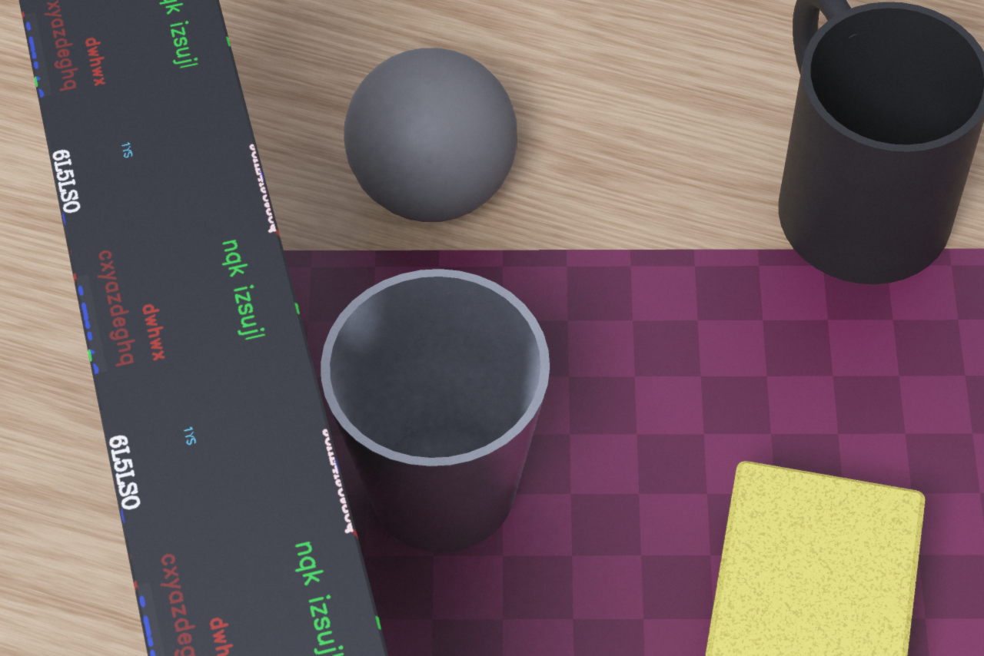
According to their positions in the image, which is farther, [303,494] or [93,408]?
[93,408]

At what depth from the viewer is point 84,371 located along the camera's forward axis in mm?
838

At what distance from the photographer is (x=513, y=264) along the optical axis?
85.9 cm

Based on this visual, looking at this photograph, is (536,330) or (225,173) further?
(536,330)

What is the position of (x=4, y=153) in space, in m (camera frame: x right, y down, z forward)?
(-0.195, -0.070, 0.892)

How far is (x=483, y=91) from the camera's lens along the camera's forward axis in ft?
2.726

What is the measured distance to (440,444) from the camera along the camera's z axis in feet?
2.669

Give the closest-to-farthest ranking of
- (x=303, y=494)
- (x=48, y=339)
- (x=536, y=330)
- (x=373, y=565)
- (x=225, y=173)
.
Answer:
1. (x=303, y=494)
2. (x=225, y=173)
3. (x=536, y=330)
4. (x=373, y=565)
5. (x=48, y=339)

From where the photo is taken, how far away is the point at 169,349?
0.596m

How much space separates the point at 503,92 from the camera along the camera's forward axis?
844 millimetres

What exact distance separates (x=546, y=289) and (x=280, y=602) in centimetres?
31.7

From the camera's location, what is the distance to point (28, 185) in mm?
883

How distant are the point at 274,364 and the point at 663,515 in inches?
9.74

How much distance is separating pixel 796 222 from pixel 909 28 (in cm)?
8.4

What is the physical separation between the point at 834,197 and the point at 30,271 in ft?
1.014

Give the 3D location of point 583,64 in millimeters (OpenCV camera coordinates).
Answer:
(37, -108, 913)

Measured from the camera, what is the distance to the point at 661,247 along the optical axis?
865 mm
